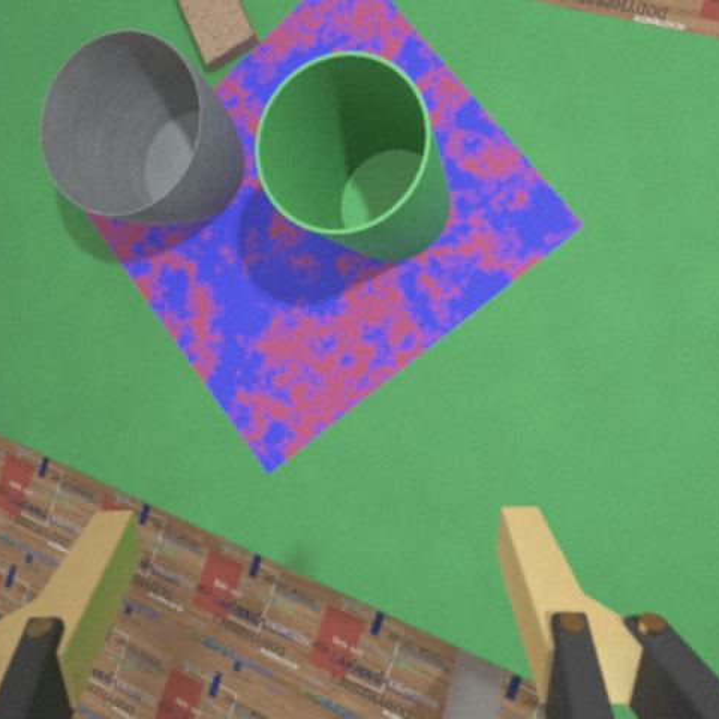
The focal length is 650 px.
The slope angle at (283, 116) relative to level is 88 deg.
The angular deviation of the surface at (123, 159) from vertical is 15 deg.
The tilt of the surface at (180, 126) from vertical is 89 deg.
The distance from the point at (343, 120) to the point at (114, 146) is 237 mm.
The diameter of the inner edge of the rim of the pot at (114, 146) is 142 mm.
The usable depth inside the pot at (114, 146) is 117 mm.
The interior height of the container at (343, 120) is 165 mm.
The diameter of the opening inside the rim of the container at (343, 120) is 109 mm.
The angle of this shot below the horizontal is 75 deg.
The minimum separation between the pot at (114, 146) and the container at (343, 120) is 72 mm.
